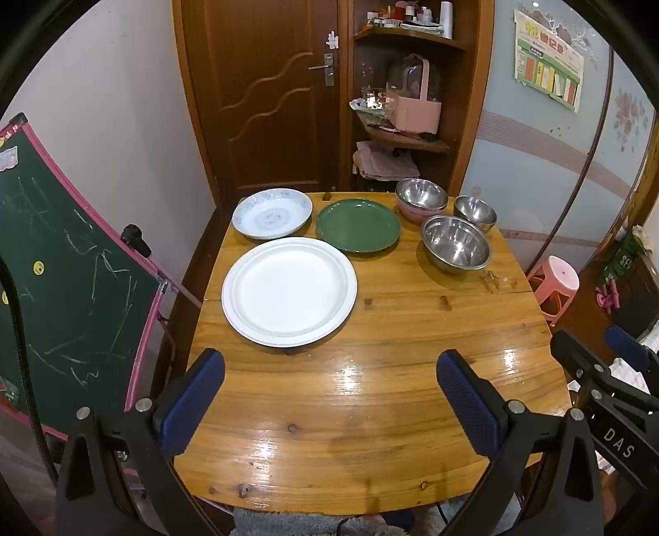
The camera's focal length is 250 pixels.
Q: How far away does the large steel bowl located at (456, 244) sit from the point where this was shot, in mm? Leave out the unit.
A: 480
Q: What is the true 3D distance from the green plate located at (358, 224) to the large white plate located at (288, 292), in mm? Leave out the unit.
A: 214
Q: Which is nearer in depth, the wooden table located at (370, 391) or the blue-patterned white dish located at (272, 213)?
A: wooden table
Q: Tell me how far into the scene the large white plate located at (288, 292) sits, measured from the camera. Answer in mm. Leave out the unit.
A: 428
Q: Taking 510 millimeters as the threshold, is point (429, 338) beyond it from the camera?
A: No.
